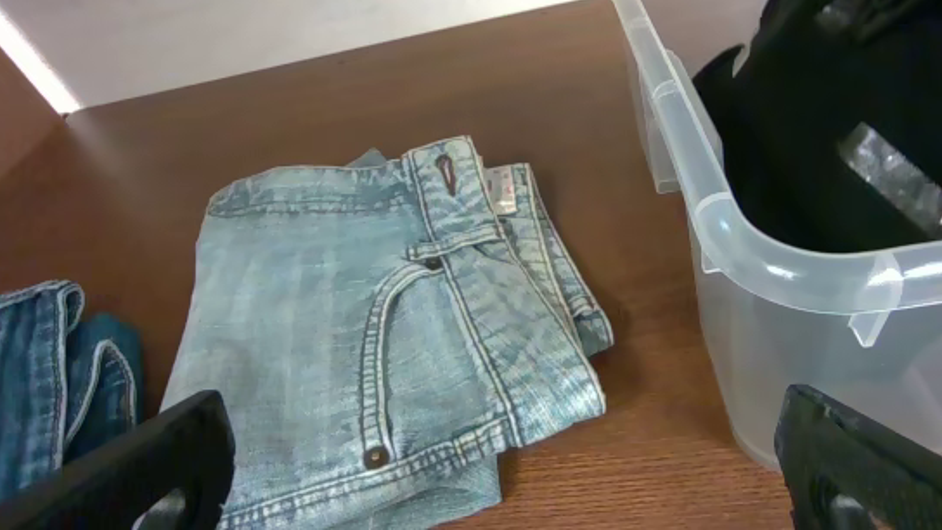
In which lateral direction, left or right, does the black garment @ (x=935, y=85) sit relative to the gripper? right
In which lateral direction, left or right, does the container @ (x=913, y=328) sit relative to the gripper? right
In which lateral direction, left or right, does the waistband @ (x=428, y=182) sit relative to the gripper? left
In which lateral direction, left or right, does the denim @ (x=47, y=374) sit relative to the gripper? left
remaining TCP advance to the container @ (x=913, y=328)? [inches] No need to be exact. 2
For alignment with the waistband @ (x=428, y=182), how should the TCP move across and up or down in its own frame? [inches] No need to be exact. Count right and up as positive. (-2, -2)
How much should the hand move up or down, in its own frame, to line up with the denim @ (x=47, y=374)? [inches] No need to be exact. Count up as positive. -4
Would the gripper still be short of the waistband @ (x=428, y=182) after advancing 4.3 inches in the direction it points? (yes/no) yes
